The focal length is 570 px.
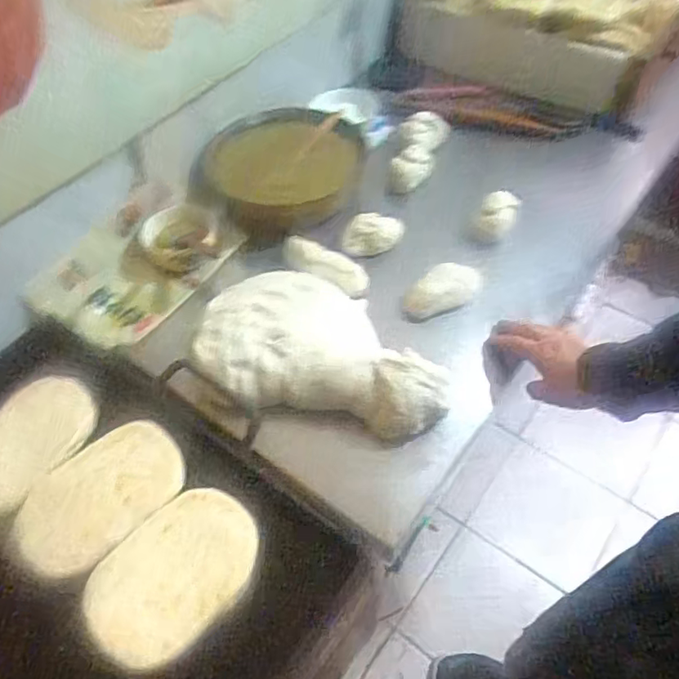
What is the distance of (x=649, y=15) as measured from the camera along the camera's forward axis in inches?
42.52

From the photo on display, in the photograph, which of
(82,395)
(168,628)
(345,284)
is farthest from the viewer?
(345,284)

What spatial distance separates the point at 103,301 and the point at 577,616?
2.532 feet

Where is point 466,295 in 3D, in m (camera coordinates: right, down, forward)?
(0.180, -0.062, 0.811)

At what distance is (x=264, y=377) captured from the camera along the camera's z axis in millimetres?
680

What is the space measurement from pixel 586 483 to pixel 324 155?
111.8cm

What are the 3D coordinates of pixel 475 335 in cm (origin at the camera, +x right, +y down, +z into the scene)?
(19.8, -0.6, 83.3)

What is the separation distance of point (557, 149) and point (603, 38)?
19.0 centimetres

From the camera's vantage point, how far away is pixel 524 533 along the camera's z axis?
58.16 inches

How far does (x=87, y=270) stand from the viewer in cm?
83.5

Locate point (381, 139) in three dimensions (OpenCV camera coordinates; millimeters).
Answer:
(79, -373, 1075)

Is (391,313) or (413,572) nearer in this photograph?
(391,313)

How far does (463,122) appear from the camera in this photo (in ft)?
3.638

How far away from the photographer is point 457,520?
147.1 centimetres

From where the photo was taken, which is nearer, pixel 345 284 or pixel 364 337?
pixel 364 337

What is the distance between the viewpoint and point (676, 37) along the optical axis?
3.725ft

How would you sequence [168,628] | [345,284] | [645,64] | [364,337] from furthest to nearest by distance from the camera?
[645,64]
[345,284]
[364,337]
[168,628]

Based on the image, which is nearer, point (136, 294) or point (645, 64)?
point (136, 294)

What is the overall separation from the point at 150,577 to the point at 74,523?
0.092 m

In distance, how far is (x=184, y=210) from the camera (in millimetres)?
852

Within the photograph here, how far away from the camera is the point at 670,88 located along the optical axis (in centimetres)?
113.3

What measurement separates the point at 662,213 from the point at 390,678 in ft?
6.193

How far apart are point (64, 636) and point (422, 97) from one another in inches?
44.53
